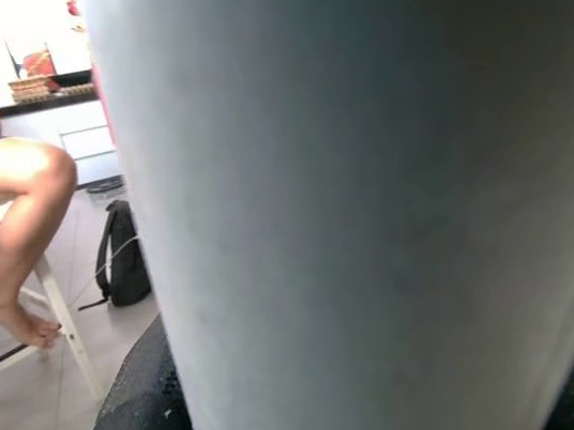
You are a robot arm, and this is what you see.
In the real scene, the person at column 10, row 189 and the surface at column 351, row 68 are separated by 109.3 cm, point to point.
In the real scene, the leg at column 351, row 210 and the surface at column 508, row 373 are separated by 3.5 cm, point to point.
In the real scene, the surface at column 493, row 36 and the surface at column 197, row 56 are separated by 3.4 cm, point to point.
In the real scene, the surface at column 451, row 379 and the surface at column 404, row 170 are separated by 3.2 cm, point to point.
